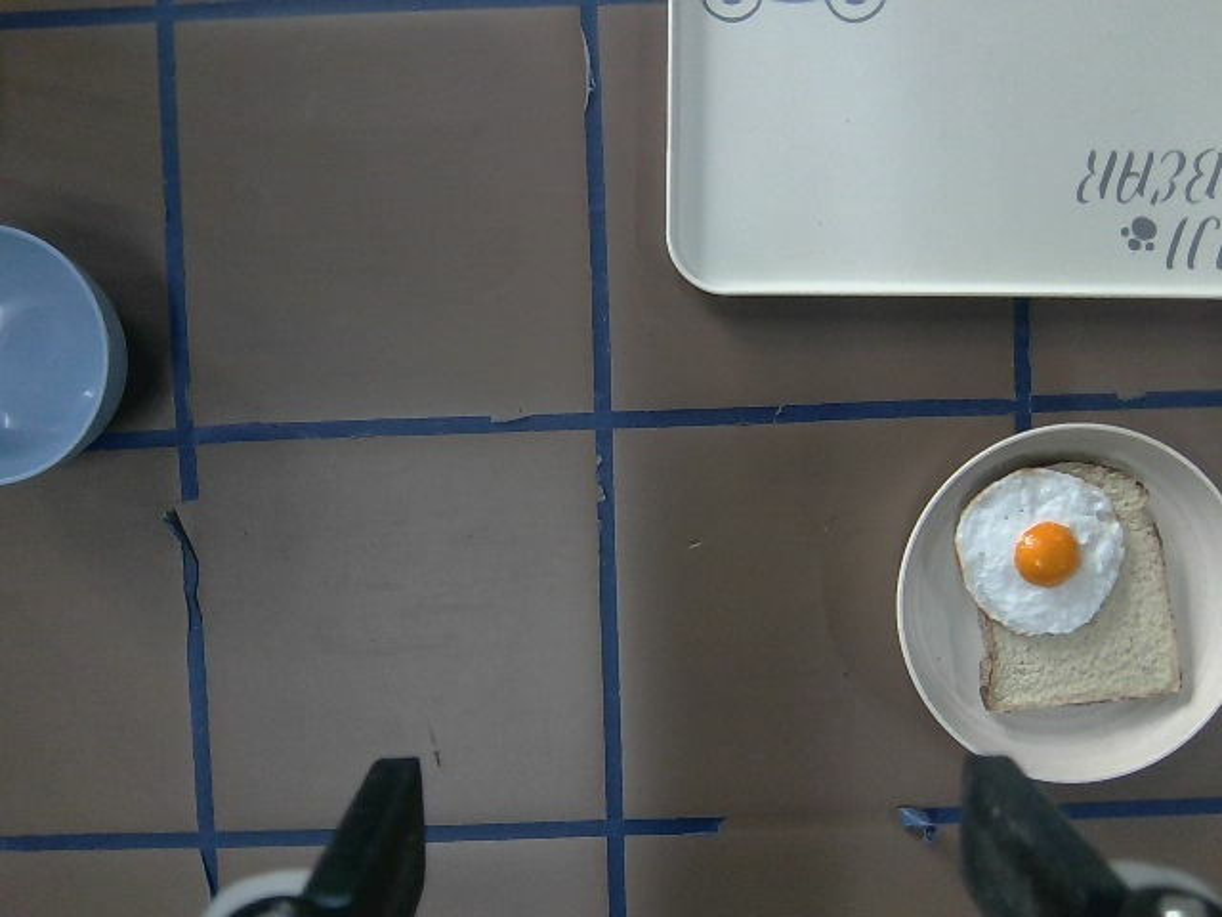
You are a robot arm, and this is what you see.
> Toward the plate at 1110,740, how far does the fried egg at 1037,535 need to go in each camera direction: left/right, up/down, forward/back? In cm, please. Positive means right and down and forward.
5.3, 11.9, 2.4
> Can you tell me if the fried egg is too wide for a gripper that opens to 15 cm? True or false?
False.
